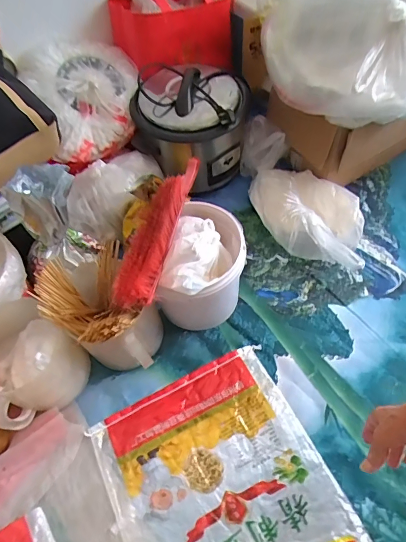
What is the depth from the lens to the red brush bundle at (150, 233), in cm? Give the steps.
Opposite edges: (190, 159), (137, 309)
Actual size parallel to the image plane ≈ 28.9 cm
Size in the image = √((190 − 137)² + (309 − 159)²) = 159 px
Focal length ≈ 400 px
Depth = focal length × actual size ÷ size in the image = 400 × 28.9 ÷ 159 = 72.7 cm
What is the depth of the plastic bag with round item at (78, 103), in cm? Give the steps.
Opposite edges: (76, 42), (76, 164)
Actual size parallel to the image plane ≈ 28.2 cm
Size in the image = 164 − 42 = 122 px
Depth = focal length × actual size ÷ size in the image = 400 × 28.2 ÷ 122 = 92.5 cm
